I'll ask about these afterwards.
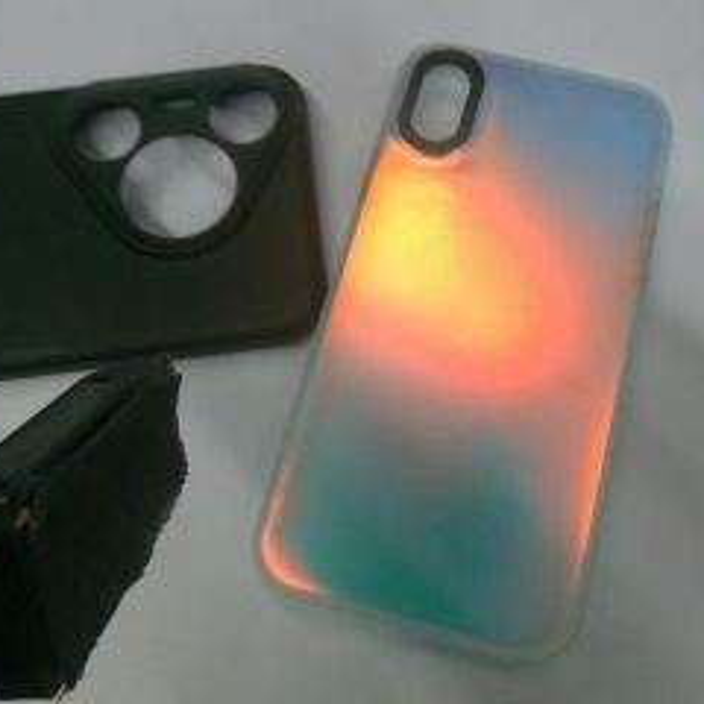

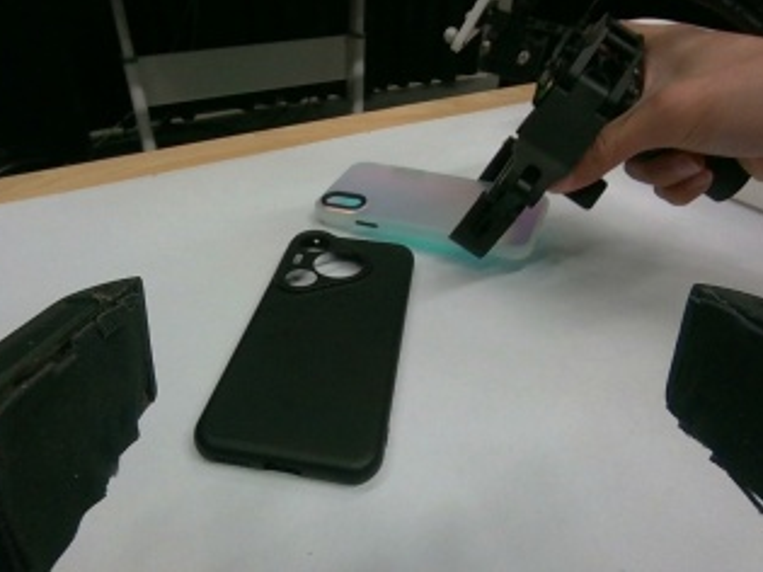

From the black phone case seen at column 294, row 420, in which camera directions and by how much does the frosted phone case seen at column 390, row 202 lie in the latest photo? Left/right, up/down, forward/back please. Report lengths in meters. 0.048 to the right, 0.112 up and 0.146 forward
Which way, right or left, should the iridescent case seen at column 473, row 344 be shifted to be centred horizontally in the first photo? left
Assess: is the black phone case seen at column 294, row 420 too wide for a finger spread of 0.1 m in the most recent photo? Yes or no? no
